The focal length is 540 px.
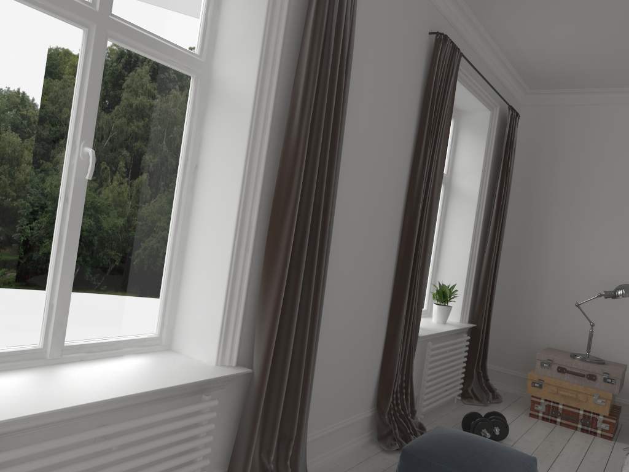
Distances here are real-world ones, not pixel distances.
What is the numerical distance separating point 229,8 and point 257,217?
947 mm

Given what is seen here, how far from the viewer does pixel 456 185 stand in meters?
5.06

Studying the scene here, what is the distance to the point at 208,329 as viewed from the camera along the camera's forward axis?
2354 millimetres

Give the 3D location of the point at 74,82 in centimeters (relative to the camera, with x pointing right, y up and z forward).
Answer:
(-87, 56, 198)

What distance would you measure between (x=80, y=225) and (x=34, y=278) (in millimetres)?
246

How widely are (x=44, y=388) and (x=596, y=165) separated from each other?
16.6ft

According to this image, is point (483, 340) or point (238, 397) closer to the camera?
point (238, 397)

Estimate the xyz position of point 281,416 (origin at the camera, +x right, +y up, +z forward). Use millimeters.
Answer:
(-150, -825, 2494)

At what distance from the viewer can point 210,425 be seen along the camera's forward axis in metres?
2.13

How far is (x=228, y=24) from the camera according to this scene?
2426 mm

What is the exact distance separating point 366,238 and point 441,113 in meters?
1.11

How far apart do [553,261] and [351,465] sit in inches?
127

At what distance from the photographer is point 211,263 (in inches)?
93.4

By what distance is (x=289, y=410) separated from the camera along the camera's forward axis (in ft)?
8.13

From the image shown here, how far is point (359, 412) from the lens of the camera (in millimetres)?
3416

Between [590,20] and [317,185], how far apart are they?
2.61 meters

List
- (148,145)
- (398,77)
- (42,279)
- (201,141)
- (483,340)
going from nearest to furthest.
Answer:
(42,279) → (148,145) → (201,141) → (398,77) → (483,340)

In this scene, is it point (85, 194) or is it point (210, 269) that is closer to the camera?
point (85, 194)

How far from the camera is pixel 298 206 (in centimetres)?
243

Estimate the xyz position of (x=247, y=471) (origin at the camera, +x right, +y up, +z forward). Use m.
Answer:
(-0.28, -0.98, 2.28)

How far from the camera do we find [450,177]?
509 cm

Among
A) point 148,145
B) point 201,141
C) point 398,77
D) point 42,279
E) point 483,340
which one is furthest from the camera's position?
point 483,340
